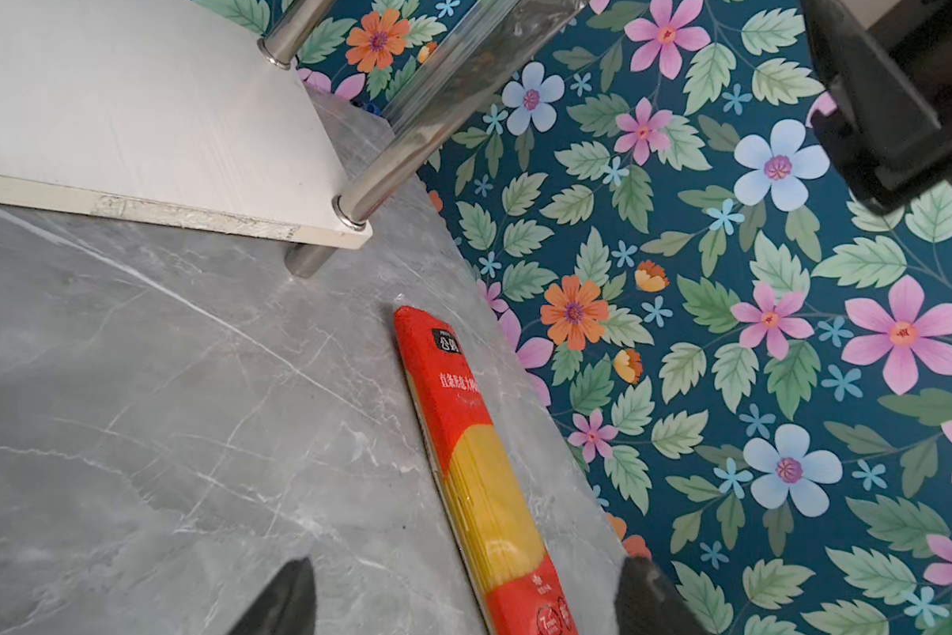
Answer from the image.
### Sideways distance, fingertips to the orange macaroni bag near (511, 568) in mm?
Roughly 30mm to the right for the orange macaroni bag near (511, 568).

### What advance is still needed to bring the fingertips level with the orange macaroni bag near (511, 568) in mm?
187mm more.

